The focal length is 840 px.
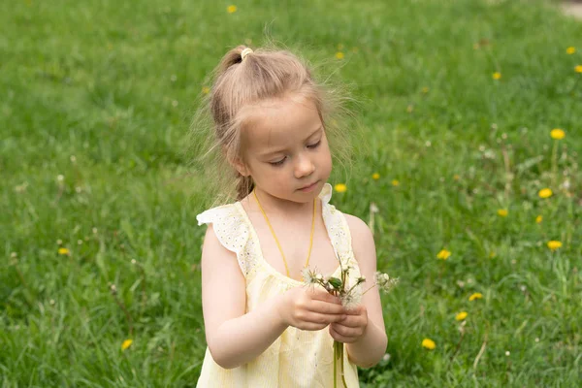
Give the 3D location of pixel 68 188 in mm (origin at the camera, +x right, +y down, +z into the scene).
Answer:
(-969, -23, 3666)

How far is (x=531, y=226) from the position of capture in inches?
125

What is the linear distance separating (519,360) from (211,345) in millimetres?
1172

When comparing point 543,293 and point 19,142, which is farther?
point 19,142

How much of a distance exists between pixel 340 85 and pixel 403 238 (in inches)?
51.2

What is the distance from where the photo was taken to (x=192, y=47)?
5.36m

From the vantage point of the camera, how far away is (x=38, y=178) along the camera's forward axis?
3717 mm

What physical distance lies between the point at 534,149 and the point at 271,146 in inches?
92.2

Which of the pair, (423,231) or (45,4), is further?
(45,4)

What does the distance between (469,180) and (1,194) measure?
199 cm

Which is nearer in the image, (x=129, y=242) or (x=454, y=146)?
(x=129, y=242)

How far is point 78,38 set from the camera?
5.64 metres

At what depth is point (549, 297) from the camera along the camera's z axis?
2750mm

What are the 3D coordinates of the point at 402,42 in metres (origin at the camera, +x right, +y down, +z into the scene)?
(0.69, -0.94, 5.24)

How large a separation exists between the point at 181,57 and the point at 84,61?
0.61 m

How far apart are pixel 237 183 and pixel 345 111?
0.31 m

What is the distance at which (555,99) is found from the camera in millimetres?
4266

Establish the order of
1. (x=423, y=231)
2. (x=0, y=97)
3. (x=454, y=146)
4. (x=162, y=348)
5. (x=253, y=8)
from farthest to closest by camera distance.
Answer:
(x=253, y=8)
(x=0, y=97)
(x=454, y=146)
(x=423, y=231)
(x=162, y=348)

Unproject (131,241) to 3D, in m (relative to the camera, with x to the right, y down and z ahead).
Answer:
(-0.61, 0.18, 3.23)

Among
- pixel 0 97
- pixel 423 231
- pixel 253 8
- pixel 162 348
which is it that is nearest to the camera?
pixel 162 348

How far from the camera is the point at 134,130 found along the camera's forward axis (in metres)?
4.21

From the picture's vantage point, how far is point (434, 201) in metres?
3.39

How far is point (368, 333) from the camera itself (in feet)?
5.53
